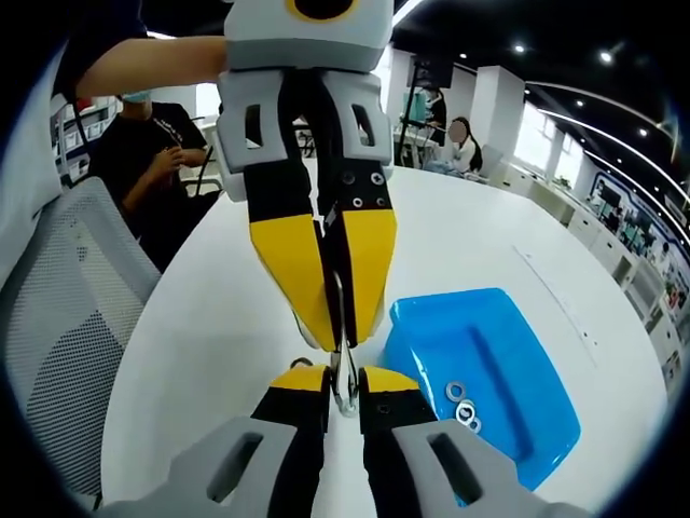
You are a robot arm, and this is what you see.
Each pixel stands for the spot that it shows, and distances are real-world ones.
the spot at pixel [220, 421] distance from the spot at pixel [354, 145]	18.7 cm.
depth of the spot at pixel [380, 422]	6.1 cm.
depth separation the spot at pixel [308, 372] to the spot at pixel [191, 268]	13.8 cm.
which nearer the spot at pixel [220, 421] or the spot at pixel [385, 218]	The spot at pixel [385, 218].
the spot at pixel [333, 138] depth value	8.3 cm.
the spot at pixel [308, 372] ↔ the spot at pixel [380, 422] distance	4.1 cm.
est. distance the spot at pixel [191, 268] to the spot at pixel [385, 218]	25.2 cm.
